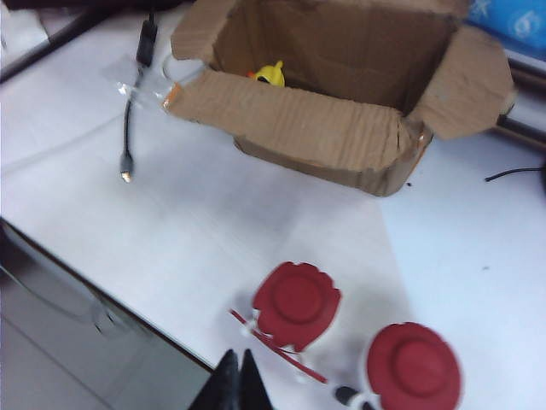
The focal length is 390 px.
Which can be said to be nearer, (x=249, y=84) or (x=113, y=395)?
(x=249, y=84)

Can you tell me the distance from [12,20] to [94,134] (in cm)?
30.4

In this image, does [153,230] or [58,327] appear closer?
[153,230]

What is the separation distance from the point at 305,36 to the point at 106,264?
0.990ft

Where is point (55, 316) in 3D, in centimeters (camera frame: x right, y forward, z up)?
(-62.5, 109.4, -31.6)

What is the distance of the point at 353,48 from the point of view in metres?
0.384

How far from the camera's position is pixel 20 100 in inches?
19.94

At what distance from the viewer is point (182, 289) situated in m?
0.360

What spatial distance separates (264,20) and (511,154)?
0.312 meters

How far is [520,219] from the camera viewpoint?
0.396m

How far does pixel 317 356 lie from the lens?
325 mm

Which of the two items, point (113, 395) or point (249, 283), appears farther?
point (113, 395)

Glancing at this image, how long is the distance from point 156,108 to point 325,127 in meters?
0.279

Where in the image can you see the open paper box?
(341,95)

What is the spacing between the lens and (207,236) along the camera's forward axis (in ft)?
1.283

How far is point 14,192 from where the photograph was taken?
16.74 inches

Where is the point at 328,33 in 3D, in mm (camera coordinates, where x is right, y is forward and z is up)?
(50, 383, 167)

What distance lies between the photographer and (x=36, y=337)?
3.485 feet
